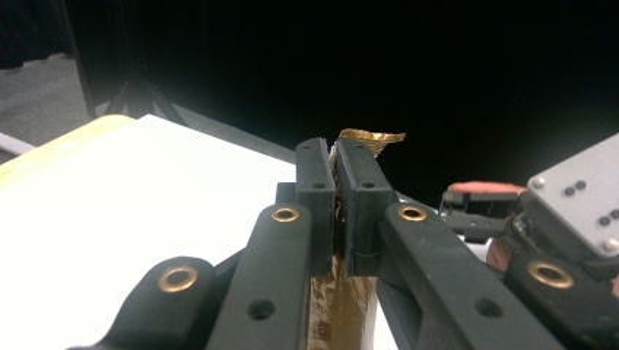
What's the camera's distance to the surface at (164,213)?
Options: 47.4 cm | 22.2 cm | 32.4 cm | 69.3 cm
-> 32.4 cm
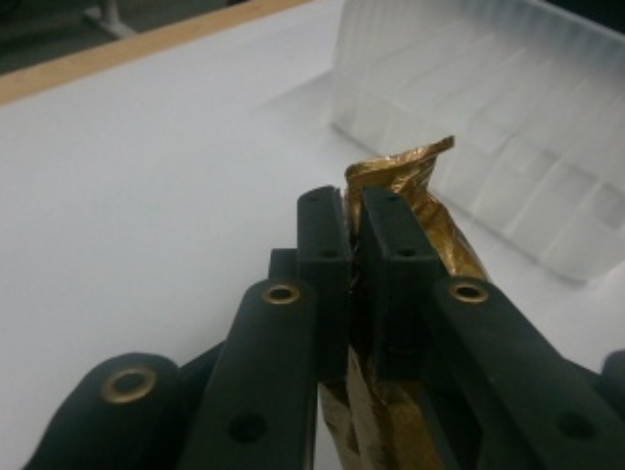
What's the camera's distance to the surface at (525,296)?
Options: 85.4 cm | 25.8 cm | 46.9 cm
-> 25.8 cm
